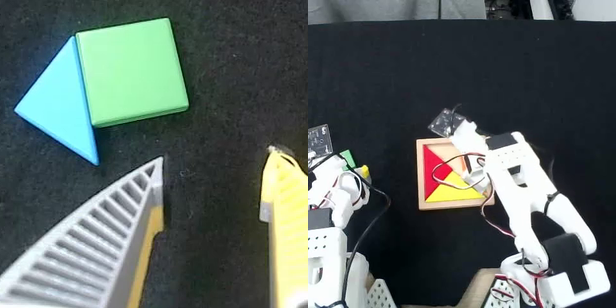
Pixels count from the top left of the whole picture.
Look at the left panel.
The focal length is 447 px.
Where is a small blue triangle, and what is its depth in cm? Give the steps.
Position in the image: (59, 107)
Edges: (15, 113), (86, 100)
Size in the image = √((86 − 15)² + (113 − 100)²) = 72 px
Real size ≈ 2.4 cm
Depth = focal length × real size ÷ size in the image = 447 × 2.4 ÷ 72 = 14.9 cm
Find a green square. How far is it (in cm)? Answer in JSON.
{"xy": [130, 72], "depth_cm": 16.1}
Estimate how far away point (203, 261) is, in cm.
15.9
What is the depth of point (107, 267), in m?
0.09
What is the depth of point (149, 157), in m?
0.16
